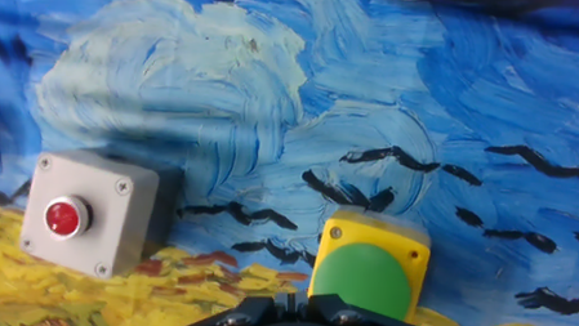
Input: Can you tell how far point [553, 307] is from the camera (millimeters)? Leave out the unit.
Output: 417
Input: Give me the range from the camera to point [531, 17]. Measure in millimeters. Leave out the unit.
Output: 398
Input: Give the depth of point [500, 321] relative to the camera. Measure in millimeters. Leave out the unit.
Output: 426
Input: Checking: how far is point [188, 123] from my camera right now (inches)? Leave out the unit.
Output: 18.2
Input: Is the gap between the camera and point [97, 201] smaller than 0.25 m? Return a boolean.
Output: false
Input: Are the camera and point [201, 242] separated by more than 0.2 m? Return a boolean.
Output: true
